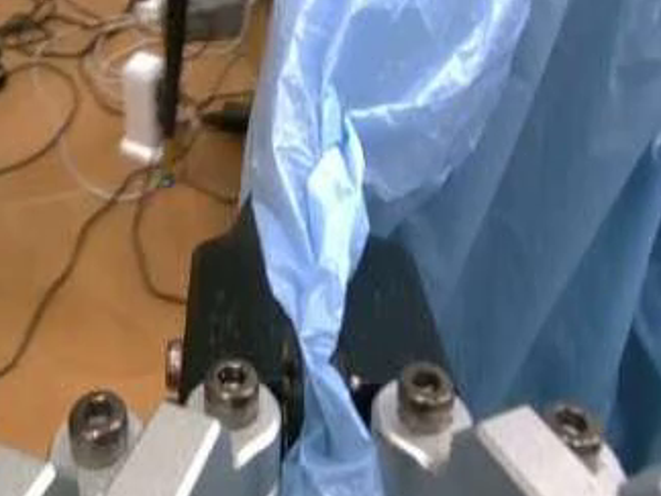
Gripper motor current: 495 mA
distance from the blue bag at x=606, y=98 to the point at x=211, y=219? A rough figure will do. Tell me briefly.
About 1168 millimetres apart.
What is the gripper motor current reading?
495 mA
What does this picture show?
A robot gripper with black fingers is holding a twisted piece of thin blue plastic.
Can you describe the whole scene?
A gripper with black fingers and metal bolts pinches a bunched strip of blue plastic, with more of the blue sheeting spread out to the right. On the left, dark and light cables are tangled on an orange-brown surface, near a small white object.
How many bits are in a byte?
Eight
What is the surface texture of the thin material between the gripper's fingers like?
Wrinkled and slightly shiny
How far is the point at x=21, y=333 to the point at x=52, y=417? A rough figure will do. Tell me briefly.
Just about 153 millimetres.
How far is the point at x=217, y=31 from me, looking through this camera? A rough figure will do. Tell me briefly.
Around 1676 millimetres.
